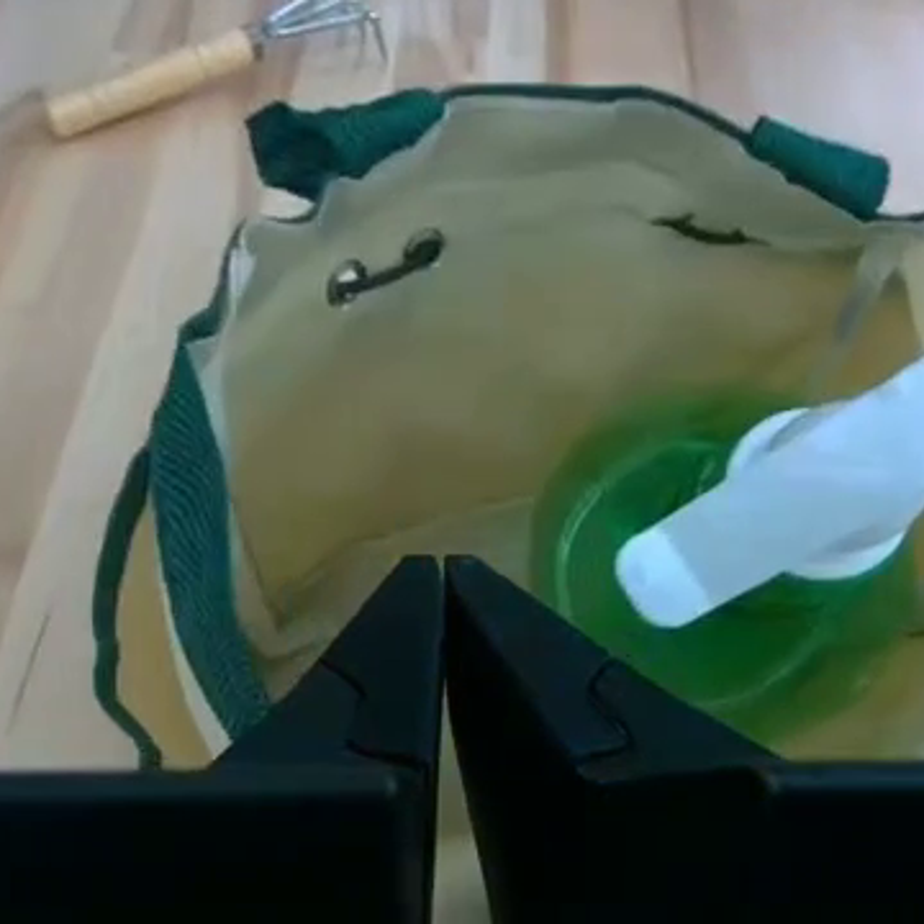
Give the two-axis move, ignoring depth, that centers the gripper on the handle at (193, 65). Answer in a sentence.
Translate 9.0 cm left and 8.8 cm up.
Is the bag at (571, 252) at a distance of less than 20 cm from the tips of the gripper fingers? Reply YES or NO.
YES
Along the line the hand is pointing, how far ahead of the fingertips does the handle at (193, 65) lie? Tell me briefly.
Roughly 30.2 cm ahead of the tips.
